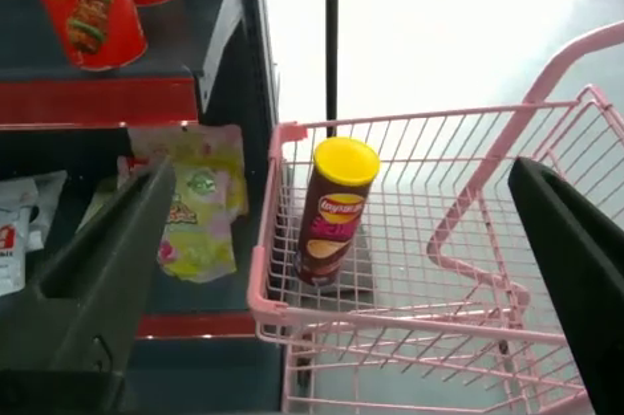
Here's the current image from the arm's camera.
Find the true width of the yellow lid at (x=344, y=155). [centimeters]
From the image, the width of the yellow lid at (x=344, y=155) is estimated at 6.8 centimeters.

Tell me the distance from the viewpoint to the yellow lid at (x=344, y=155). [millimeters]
The camera sees the yellow lid at (x=344, y=155) at a depth of 458 millimeters.

